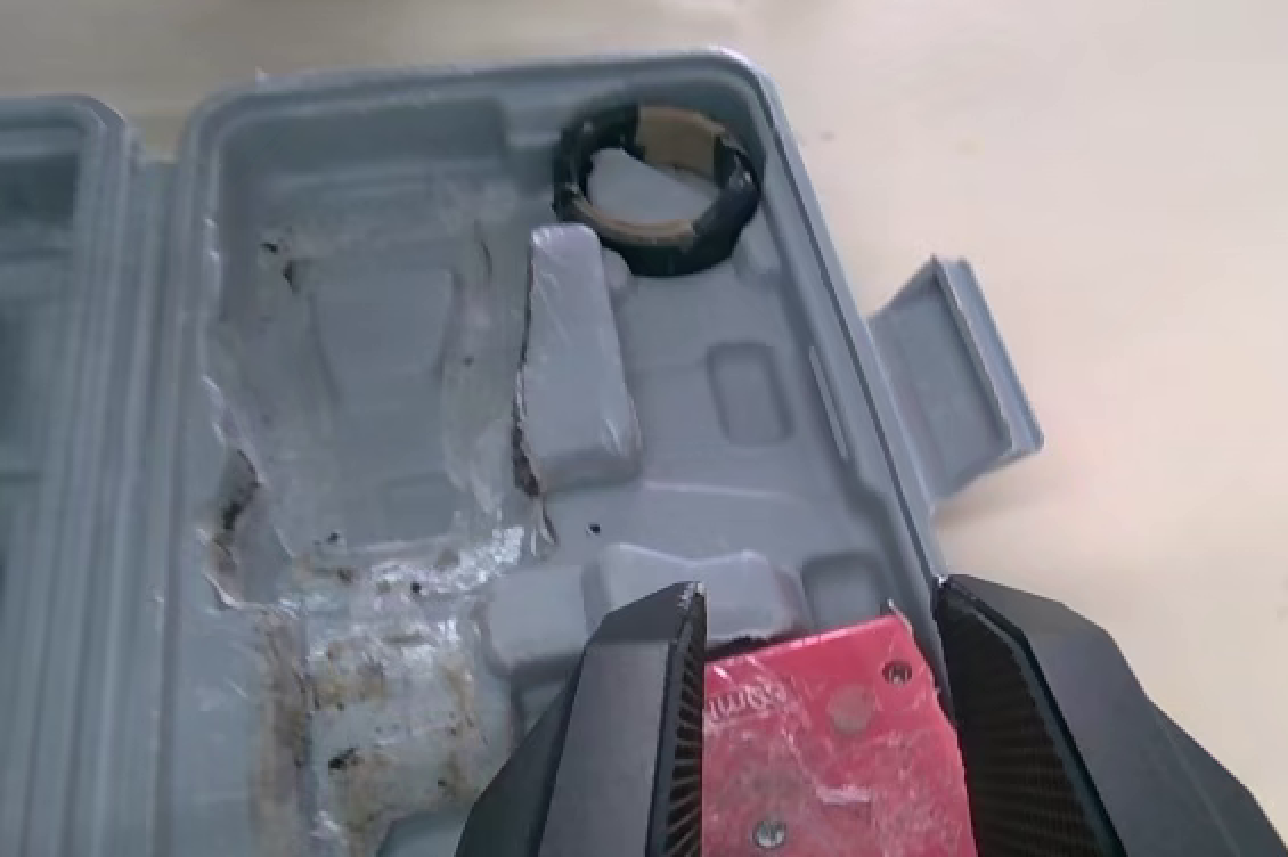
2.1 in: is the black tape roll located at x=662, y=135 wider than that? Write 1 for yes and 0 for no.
0
